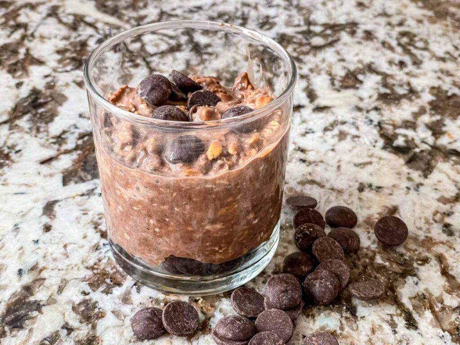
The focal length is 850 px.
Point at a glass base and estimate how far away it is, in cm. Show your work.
Position in the image: (200, 281)
Opposite edges: (127, 272), (269, 262)
Span in the image = √((269 − 127)² + (272 − 262)²) = 142 px
True span ≈ 5.9 cm
Distance from the camera = focal length × true span / span in the image = 850 × 5.9 / 142 = 35.3 cm
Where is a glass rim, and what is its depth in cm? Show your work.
Position in the image: (177, 123)
Opposite edges: (85, 77), (296, 75)
Span in the image = √((296 − 85)² + (77 − 75)²) = 211 px
True span ≈ 8.1 cm
Distance from the camera = focal length × true span / span in the image = 850 × 8.1 / 211 = 32.6 cm
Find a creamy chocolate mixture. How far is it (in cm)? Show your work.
Position in the image: (195, 186)
Opposite edges: (103, 199), (285, 157)
Span in the image = √((285 − 103)² + (199 − 157)²) = 187 px
True span ≈ 7.1 cm
Distance from the camera = focal length × true span / span in the image = 850 × 7.1 / 187 = 32.3 cm
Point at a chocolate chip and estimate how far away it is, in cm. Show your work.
Position in the image: (184, 149)
Opposite edges: (165, 155), (204, 144)
Span in the image = √((204 − 165)² + (155 − 144)²) = 41 px
True span ≈ 1.5 cm
Distance from the camera = focal length × true span / span in the image = 850 × 1.5 / 41 = 31.1 cm
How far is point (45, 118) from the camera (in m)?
0.459
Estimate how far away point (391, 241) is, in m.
0.373
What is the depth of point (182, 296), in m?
0.352
